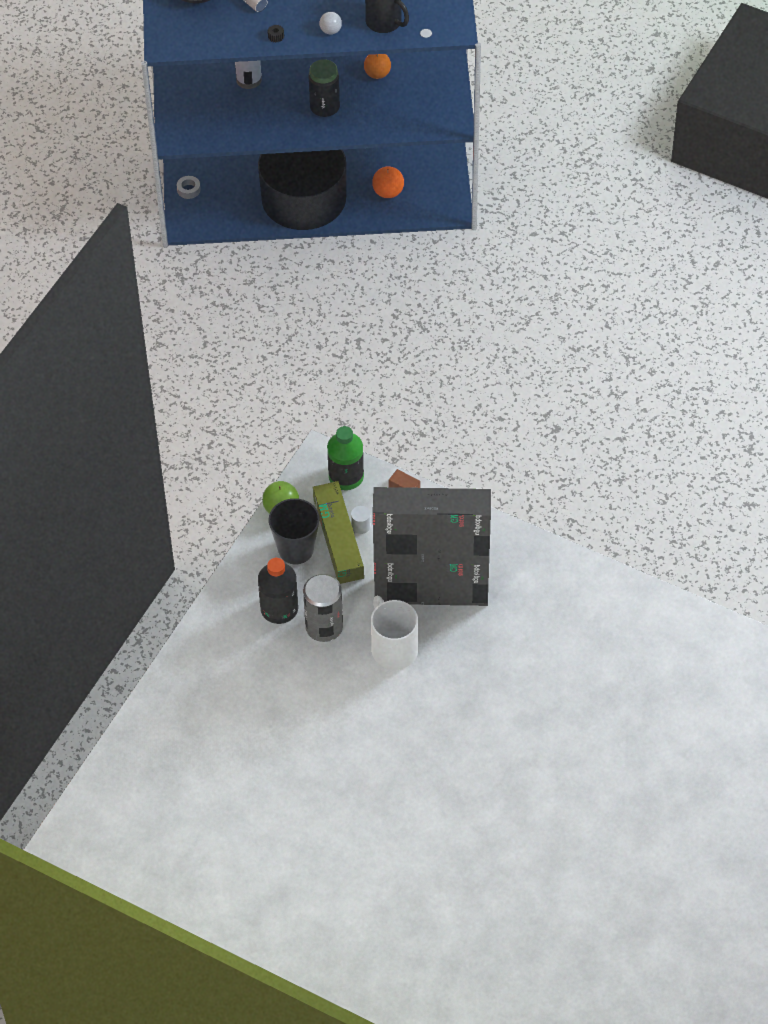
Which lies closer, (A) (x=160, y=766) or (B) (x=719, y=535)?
(A) (x=160, y=766)

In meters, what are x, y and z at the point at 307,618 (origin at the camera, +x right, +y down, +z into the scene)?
(-0.132, 0.184, 4.834)

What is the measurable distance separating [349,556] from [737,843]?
85.0 cm

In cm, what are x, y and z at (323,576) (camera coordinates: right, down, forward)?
(-10.4, 11.1, 480.6)

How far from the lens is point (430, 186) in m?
6.426

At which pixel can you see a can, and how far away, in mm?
(323, 607), 4779 mm

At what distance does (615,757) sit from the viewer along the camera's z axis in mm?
4736

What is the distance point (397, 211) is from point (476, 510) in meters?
1.830

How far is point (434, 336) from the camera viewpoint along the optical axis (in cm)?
619.1

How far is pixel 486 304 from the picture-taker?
6.241 metres

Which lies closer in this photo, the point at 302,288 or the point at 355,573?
the point at 355,573

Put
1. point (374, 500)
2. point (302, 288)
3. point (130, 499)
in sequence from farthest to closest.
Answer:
point (302, 288), point (130, 499), point (374, 500)

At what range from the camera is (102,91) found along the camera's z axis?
260.78 inches

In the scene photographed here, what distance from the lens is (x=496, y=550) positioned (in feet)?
16.338

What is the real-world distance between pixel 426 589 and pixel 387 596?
0.072m

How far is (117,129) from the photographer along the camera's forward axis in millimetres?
6554

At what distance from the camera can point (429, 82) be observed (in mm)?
6217

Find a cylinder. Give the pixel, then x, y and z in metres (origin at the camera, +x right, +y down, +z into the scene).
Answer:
[361, 519], at (-0.040, 0.013, 4.975)

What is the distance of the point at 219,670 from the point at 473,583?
18.30 inches
